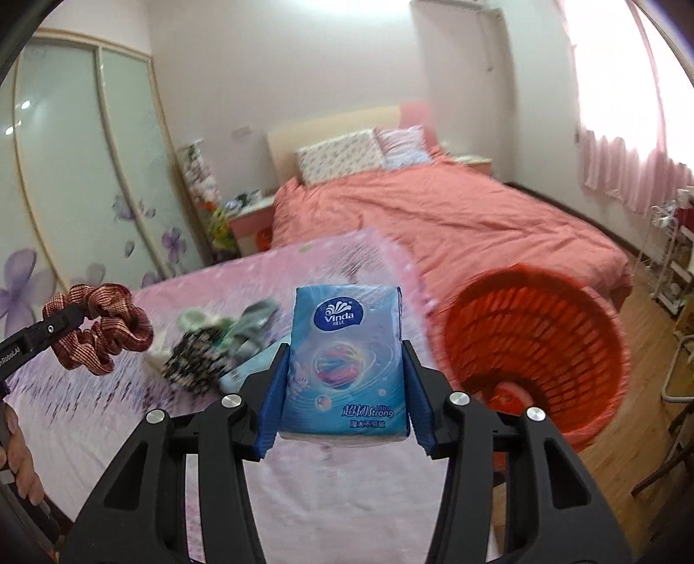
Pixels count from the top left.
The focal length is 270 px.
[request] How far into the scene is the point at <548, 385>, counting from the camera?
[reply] About 0.36 metres.
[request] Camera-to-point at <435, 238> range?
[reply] Its depth is about 0.99 metres.
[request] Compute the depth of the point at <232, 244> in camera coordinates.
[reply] Depth: 2.20 metres.
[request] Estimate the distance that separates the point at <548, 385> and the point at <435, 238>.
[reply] About 0.73 metres, straight-line.
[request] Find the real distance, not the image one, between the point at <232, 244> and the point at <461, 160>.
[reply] Estimated: 2.21 metres.
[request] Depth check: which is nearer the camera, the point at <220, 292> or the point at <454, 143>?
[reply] The point at <220, 292>, it seems.
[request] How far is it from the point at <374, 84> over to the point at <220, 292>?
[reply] Close to 2.32 metres.
